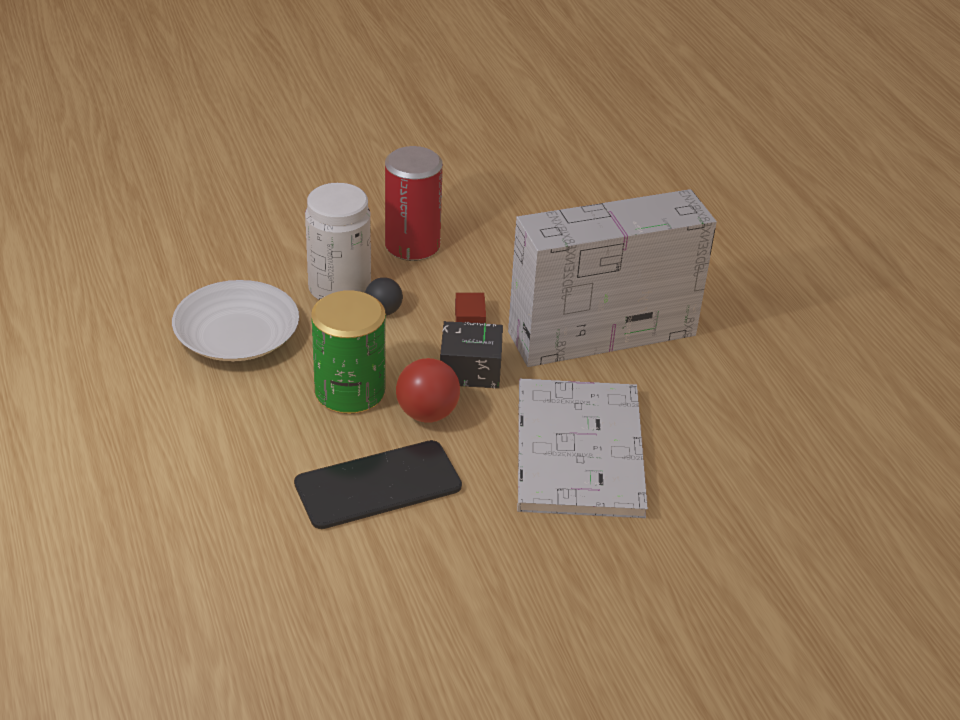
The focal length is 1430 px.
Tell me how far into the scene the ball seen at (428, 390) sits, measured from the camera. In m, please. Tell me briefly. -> 1.43 meters or so.
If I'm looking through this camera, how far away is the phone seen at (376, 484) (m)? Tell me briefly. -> 1.39 meters from the camera.
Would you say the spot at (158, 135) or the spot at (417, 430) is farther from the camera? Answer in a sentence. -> The spot at (158, 135) is farther.
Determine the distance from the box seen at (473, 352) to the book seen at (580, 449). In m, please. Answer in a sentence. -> It's about 0.16 meters.
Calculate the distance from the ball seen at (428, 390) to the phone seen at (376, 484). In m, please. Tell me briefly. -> About 0.11 meters.
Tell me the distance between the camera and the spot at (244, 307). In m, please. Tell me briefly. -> Maybe 1.60 meters.
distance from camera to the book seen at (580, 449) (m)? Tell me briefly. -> Estimated at 1.44 meters.
